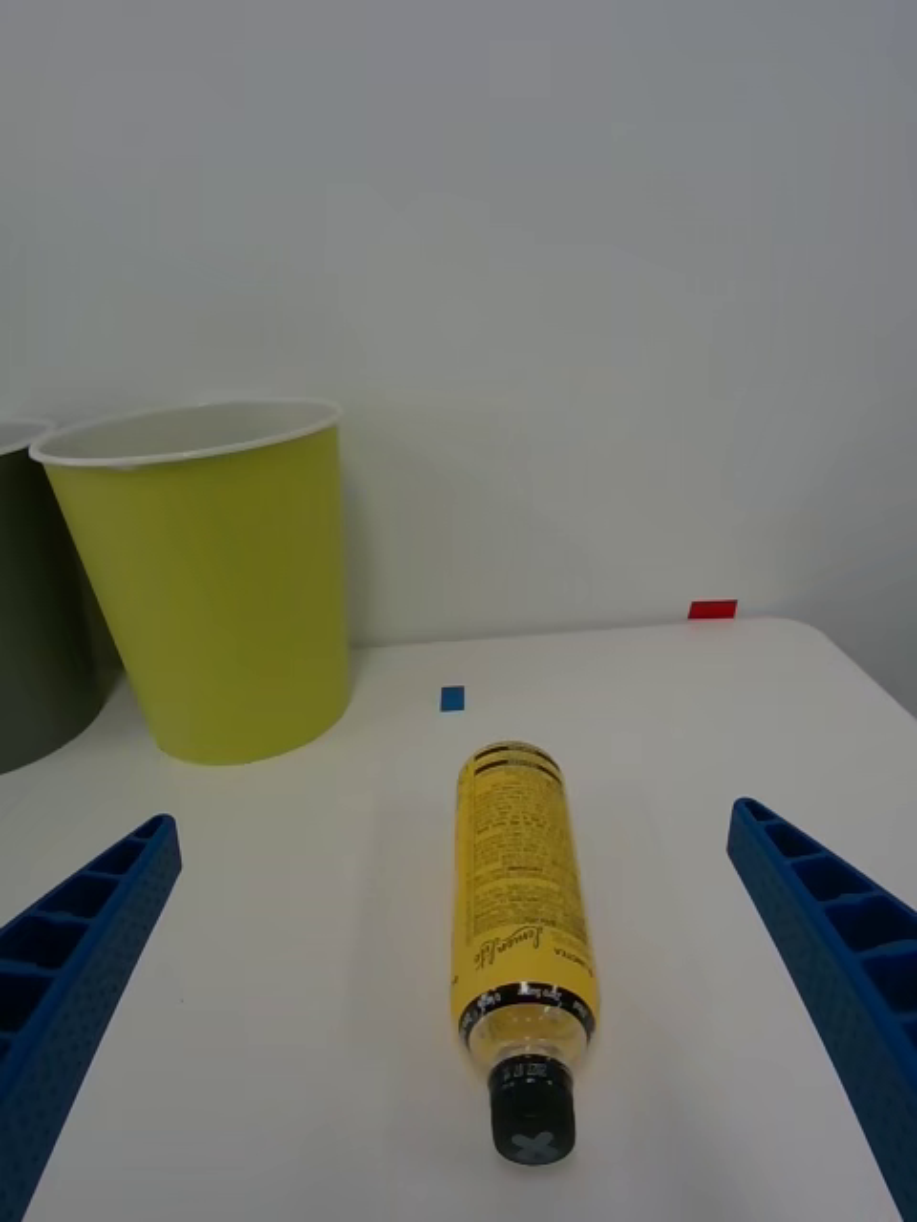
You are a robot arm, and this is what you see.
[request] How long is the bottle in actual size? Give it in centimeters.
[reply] 20
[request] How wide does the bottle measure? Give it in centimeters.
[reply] 6
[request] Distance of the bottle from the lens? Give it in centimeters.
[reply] 29
